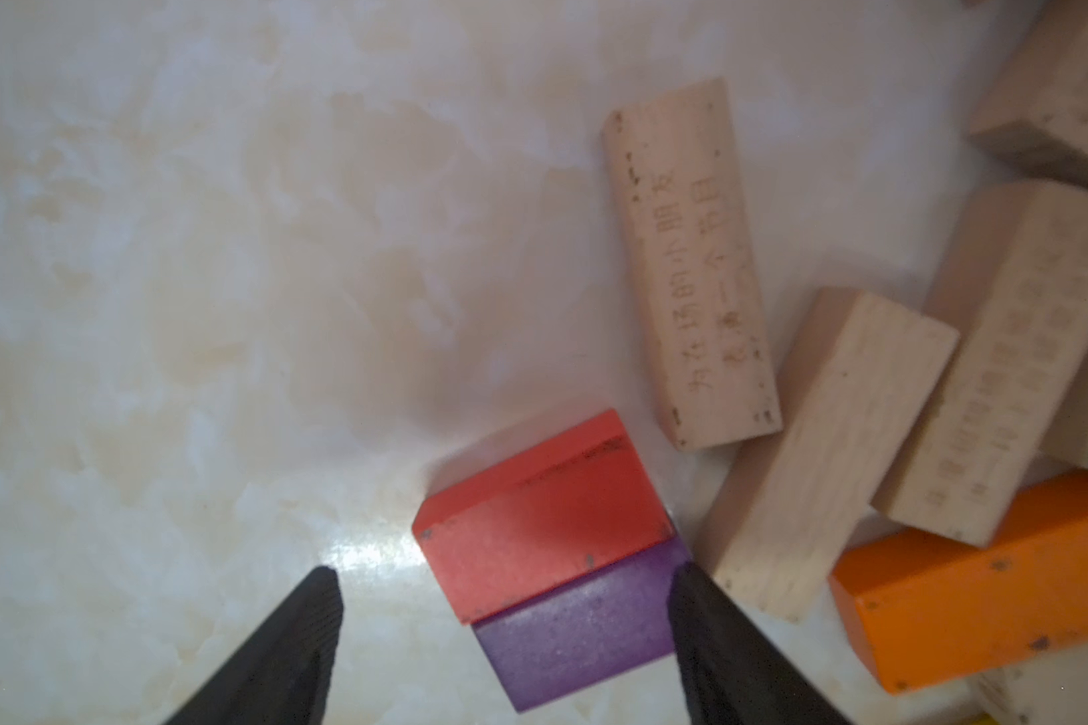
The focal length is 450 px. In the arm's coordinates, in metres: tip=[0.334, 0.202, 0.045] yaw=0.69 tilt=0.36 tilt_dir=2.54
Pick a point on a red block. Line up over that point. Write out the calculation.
Red block: at (534, 510)
Where the gripper would land: (507, 537)
Error right in the image ≈ 0.006 m
Error up in the image ≈ 0.008 m
Image right, in the arm's axes = (cos(yaw), sin(yaw)) = (cos(0.69), sin(0.69)) = (0.771, 0.637)
Image up, in the arm's axes = (-sin(yaw), cos(yaw)) = (-0.637, 0.771)
Move = error right · image right + error up · image up = 0.006 · (0.771, 0.637) + 0.008 · (-0.637, 0.771) = (0.000, 0.010) m
Goal = tip + move = (0.334, 0.202) + (0.000, 0.010) = (0.334, 0.212) m
Length of the move = √(0.000² + 0.010²) = 0.010 m
Already lined up (within 0.02 m)? 0.010 < 0.02, so yes
